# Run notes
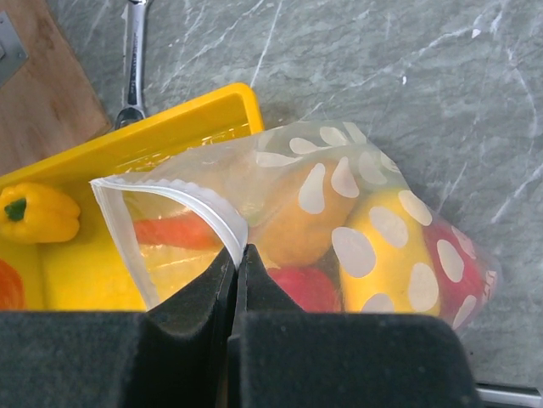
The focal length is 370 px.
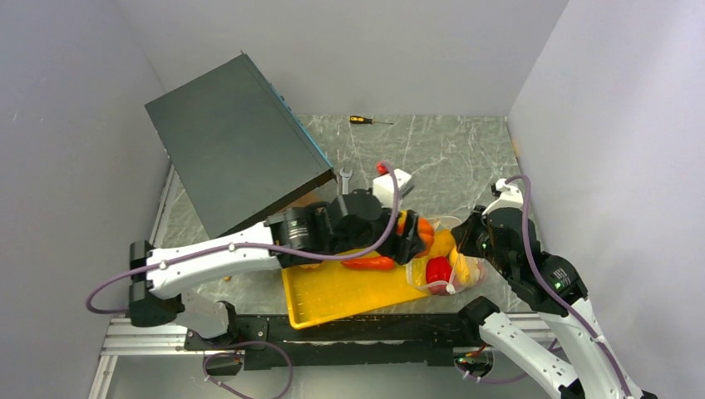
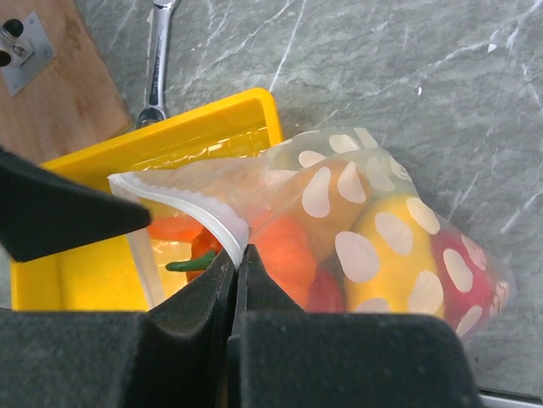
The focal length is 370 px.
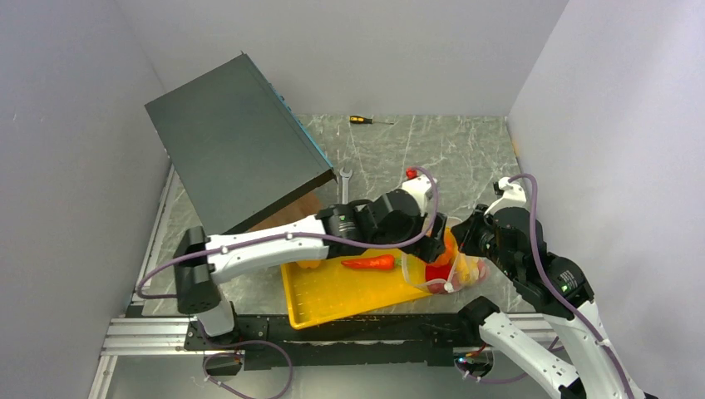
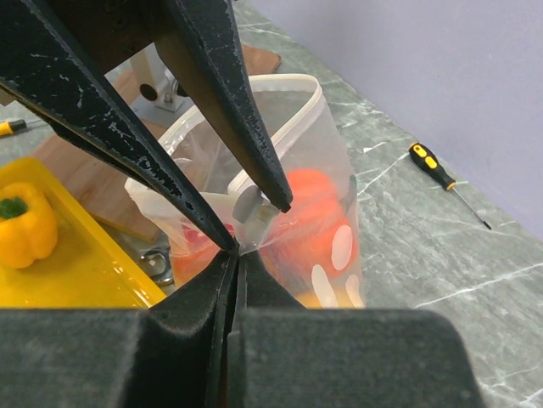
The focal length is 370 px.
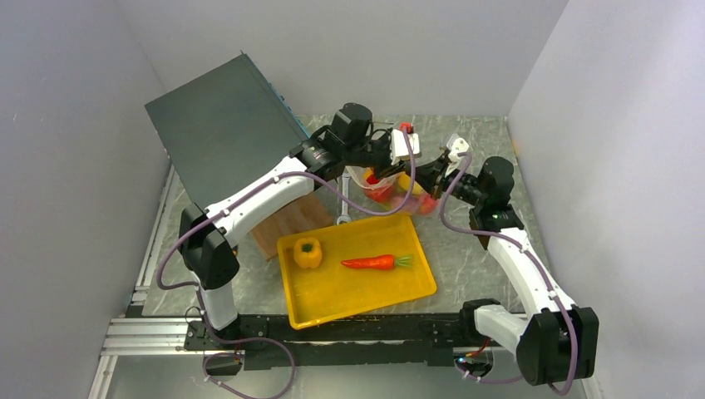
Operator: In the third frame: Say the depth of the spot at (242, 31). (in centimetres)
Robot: about 44.9 cm
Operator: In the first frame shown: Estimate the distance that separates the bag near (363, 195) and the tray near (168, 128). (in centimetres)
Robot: about 23.0 cm
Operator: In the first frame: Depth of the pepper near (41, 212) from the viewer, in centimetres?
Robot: about 39.6 cm
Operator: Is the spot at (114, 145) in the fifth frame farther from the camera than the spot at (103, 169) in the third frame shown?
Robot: no
